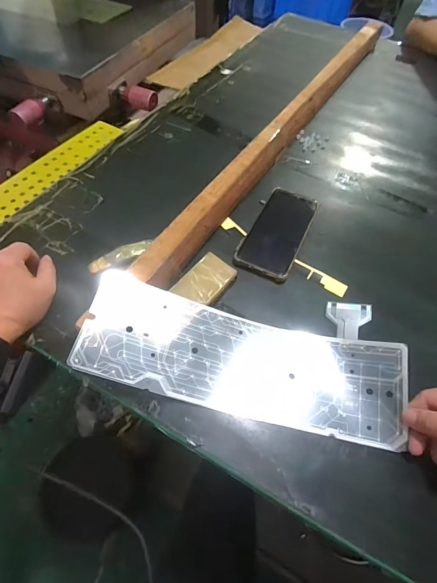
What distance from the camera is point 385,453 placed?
13.47 inches

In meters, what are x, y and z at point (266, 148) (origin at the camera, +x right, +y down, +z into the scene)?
(0.079, -0.237, 0.560)

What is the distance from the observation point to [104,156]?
0.566 m

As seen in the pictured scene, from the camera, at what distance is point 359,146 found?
0.633m

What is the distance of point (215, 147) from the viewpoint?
61.6 centimetres

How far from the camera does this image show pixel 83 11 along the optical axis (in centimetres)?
79.0

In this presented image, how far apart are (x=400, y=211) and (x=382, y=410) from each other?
344 millimetres

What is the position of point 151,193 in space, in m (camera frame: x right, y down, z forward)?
(-0.116, -0.169, 0.585)

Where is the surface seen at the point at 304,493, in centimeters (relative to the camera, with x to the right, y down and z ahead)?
(8.1, 19.1, 31.9)

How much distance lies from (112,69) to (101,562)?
1.147 m

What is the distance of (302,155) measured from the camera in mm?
608

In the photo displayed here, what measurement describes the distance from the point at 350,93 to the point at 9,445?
1324mm

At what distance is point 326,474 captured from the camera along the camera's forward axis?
33.3 centimetres

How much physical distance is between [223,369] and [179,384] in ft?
0.173

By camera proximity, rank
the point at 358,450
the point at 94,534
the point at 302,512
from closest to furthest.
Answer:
the point at 302,512, the point at 358,450, the point at 94,534

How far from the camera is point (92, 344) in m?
0.346

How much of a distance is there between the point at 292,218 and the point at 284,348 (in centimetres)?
20.3

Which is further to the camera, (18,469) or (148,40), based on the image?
(18,469)

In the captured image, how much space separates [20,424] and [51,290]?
0.874 metres

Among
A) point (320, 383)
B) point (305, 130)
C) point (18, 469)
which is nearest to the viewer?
point (320, 383)

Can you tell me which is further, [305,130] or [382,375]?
[305,130]

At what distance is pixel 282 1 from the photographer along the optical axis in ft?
7.031
